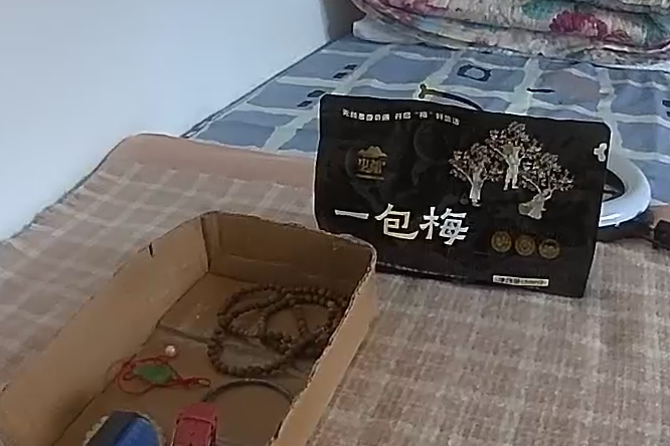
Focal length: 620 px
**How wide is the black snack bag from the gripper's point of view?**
143mm

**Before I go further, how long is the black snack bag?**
235mm

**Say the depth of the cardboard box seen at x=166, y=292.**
475mm

